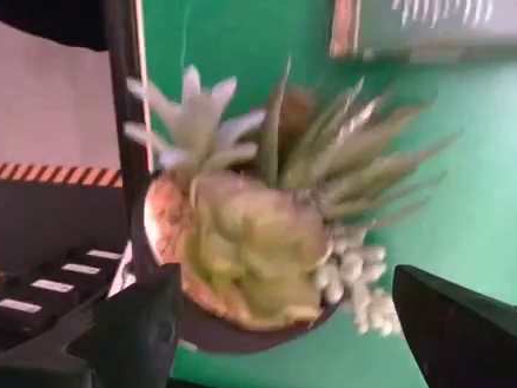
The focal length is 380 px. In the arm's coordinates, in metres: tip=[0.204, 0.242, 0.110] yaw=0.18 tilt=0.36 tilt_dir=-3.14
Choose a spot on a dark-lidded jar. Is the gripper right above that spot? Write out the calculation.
Dark-lidded jar: pixel (418, 30)
Spot straight below the gripper: (347, 191)
Offset right in the image ~ 0.028 m
Offset up in the image ~ 0.079 m
Image right, in the arm's axes = (cos(yaw), sin(yaw)) = (cos(0.18), sin(0.18)) = (0.984, 0.179)
Image up, in the arm's axes = (-sin(yaw), cos(yaw)) = (-0.179, 0.984)
Move = offset right * image right + offset up * image up = 0.028 * (0.984, 0.179) + 0.079 * (-0.179, 0.984) = (0.013, 0.083) m
Goal = tip + move = (0.204, 0.242) + (0.013, 0.083) = (0.217, 0.325) m
Distance to move = sqrt(0.013**2 + 0.083**2) = 0.084 m
Lined up (within 0.02 m)? 0.084 >= 0.02, so no
